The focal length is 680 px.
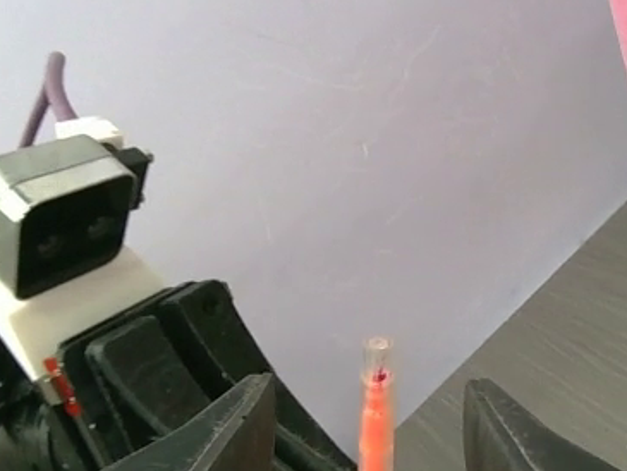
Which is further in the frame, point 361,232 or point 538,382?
point 361,232

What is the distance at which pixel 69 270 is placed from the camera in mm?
229

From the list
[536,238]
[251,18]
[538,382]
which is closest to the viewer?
[538,382]

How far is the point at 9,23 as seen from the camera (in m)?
0.674

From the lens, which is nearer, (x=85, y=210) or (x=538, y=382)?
(x=85, y=210)

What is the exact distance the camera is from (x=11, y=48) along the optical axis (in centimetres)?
67.8

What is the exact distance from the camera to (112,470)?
3.63 inches

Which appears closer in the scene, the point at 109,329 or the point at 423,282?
the point at 109,329

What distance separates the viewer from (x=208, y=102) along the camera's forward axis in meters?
0.729

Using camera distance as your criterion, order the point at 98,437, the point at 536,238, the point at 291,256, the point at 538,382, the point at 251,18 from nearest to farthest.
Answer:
the point at 98,437, the point at 538,382, the point at 251,18, the point at 291,256, the point at 536,238

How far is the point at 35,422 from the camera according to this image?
0.265 m

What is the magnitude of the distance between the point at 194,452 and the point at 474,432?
0.058 m

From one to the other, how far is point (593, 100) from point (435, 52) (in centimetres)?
22.2

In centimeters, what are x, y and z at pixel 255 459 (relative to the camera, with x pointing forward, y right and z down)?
(12.6, -1.1, 4.3)

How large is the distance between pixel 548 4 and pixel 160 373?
0.738 meters

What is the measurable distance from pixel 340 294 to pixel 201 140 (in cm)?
23.4

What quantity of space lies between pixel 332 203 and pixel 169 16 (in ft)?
0.829

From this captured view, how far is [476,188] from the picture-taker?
818mm

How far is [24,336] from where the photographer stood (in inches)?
8.51

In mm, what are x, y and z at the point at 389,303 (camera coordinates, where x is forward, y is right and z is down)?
(816, 93, 83)

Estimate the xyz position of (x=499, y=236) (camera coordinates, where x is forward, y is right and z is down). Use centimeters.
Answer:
(83.7, 23.4, 0.1)

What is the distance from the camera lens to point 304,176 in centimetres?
76.7

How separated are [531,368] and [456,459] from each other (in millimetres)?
128
